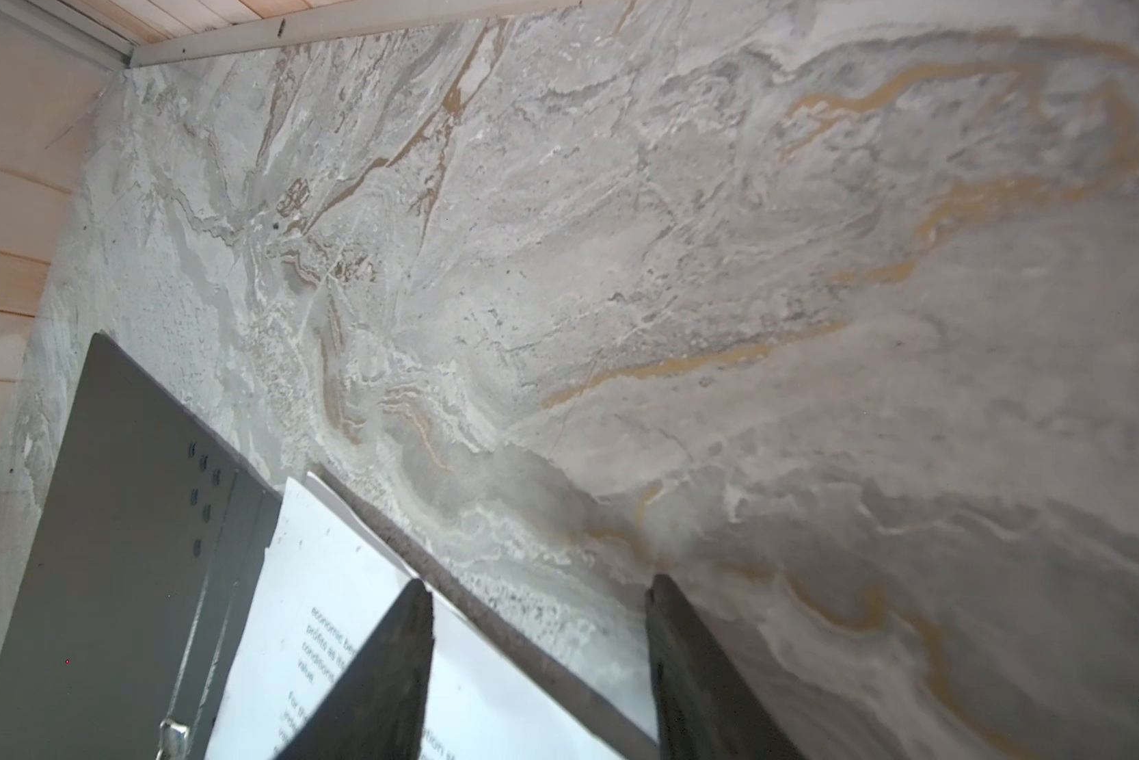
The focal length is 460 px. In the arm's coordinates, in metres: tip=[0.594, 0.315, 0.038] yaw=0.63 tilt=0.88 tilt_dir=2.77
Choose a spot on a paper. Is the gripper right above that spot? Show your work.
Paper: at (334, 576)
Spot straight below the gripper: (573, 584)
Error right in the picture ~ -0.087 m
Error up in the picture ~ -0.007 m
Picture right, in the arm's axes = (cos(yaw), sin(yaw)) = (cos(0.63), sin(0.63)) = (0.808, 0.589)
Picture up, in the arm's axes = (-sin(yaw), cos(yaw)) = (-0.589, 0.808)
Move = error right * picture right + error up * picture up = -0.087 * (0.808, 0.589) + (-0.007) * (-0.589, 0.808) = (-0.066, -0.057) m
Target = tip + move = (0.594, 0.315) + (-0.066, -0.057) = (0.528, 0.258) m
Distance to move = sqrt((-0.066)**2 + (-0.057)**2) = 0.087 m
Lined up (within 0.02 m)? 0.087 >= 0.02, so no
